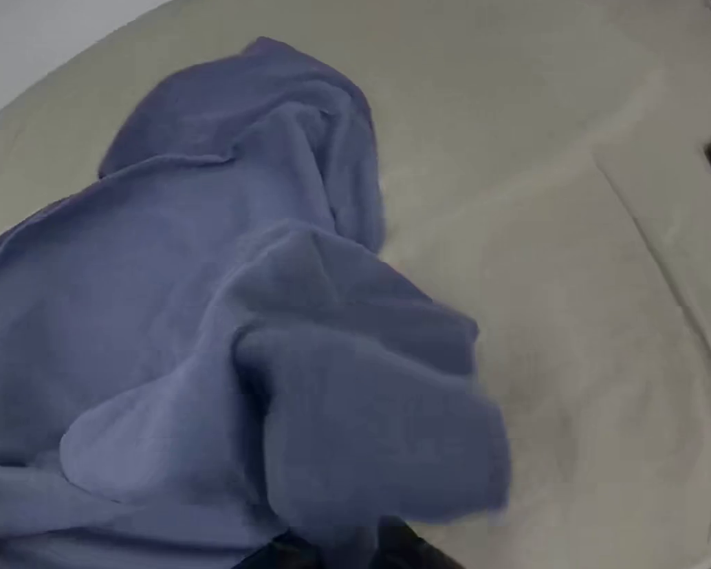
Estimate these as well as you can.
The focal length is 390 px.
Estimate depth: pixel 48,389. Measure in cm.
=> around 18.5 centimetres
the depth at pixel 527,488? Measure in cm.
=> around 12.9 centimetres
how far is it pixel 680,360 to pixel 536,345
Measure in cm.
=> around 7.7 centimetres
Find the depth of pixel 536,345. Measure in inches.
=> around 6.2 inches
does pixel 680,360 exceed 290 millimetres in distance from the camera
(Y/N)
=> N
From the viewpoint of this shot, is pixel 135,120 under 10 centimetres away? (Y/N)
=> N
